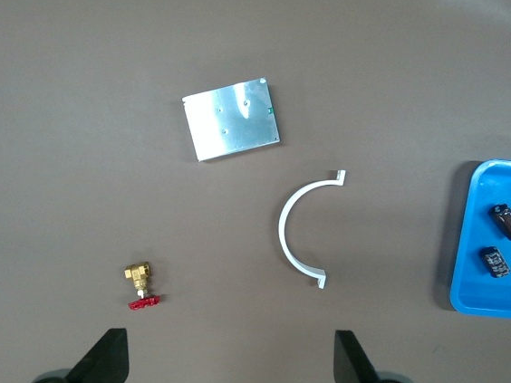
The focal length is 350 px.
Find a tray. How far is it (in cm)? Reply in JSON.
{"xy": [500, 181], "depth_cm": 59.2}
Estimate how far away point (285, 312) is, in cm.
62.1
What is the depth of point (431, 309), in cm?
62.4
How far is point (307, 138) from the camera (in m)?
0.579
